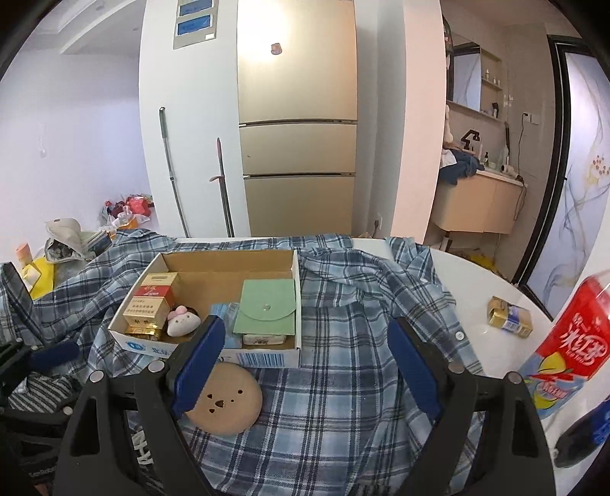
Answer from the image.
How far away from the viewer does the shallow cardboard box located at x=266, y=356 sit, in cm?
It's roughly 21.7 centimeters from the lens.
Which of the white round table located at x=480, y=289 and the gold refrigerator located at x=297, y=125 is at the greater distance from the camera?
Probably the gold refrigerator.
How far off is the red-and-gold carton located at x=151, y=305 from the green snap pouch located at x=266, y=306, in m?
It's about 0.147 meters.
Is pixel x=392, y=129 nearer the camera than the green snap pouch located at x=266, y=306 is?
No.
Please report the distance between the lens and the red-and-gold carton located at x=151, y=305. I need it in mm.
239 millimeters or so.
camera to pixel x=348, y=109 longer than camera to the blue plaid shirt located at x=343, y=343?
Yes.
